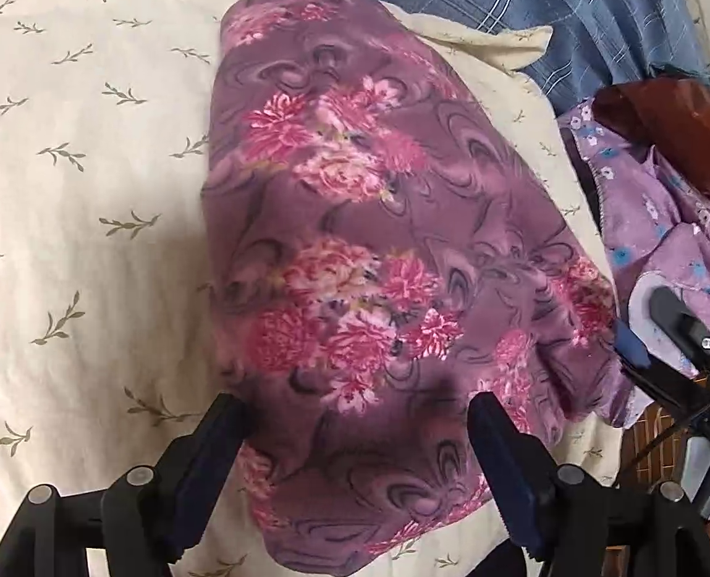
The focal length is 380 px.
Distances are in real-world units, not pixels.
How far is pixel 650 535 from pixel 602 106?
0.635 meters

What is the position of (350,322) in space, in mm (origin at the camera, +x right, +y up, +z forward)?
(-1, -10, 116)

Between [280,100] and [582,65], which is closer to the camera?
[280,100]

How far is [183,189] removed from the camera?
0.155 metres

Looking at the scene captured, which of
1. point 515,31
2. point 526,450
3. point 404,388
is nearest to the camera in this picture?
point 526,450

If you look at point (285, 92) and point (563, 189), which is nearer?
point (285, 92)

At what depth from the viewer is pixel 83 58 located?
0.140 m

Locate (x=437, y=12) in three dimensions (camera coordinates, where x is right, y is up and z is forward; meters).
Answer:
(0.084, 0.292, 0.315)

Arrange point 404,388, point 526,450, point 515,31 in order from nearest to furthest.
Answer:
point 526,450 → point 404,388 → point 515,31

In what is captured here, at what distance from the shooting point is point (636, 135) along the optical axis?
438mm

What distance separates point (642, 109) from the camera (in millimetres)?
423

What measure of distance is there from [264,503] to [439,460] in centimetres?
6.1

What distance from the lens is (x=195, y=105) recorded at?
0.170 meters

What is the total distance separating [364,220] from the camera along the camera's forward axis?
12.6cm

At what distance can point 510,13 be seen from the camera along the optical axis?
32.2cm

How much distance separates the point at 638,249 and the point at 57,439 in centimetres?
53.9

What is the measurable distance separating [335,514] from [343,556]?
0.75 inches

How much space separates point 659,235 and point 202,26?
0.537 m

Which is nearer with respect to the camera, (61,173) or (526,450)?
(526,450)

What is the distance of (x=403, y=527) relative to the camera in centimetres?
10.9

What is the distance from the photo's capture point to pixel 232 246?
0.424 feet

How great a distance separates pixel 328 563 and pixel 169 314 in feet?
0.367

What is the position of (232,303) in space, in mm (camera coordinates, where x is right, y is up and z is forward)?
(-42, -5, 124)
